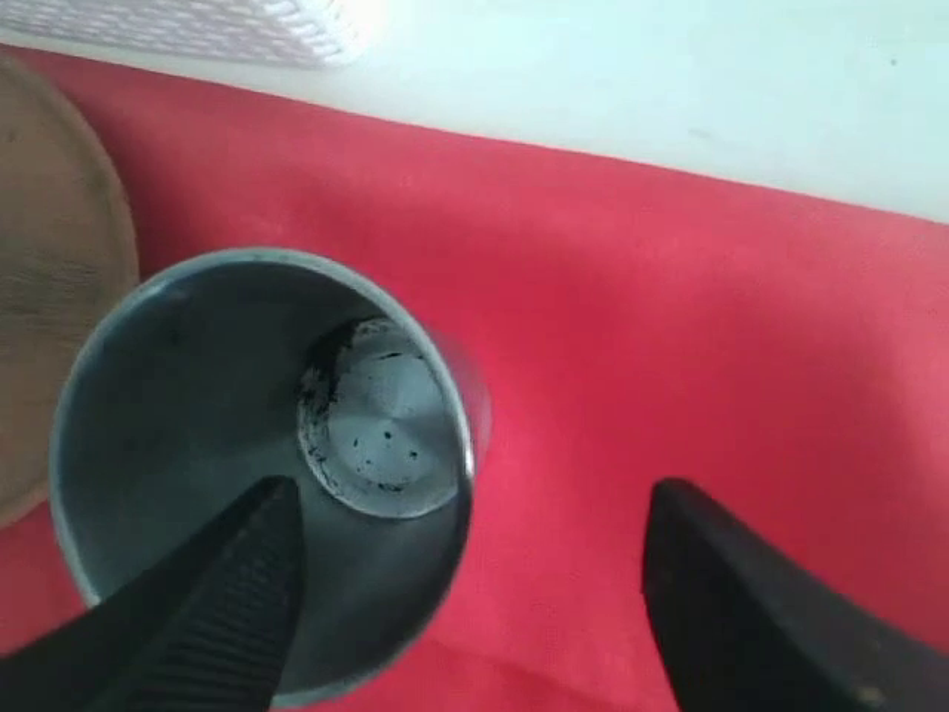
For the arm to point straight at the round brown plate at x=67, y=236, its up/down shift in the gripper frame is 2.4 cm up.
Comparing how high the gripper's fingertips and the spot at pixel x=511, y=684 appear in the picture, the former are higher.
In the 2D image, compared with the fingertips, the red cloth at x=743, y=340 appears higher.
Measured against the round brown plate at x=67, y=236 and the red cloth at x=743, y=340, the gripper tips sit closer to the red cloth.
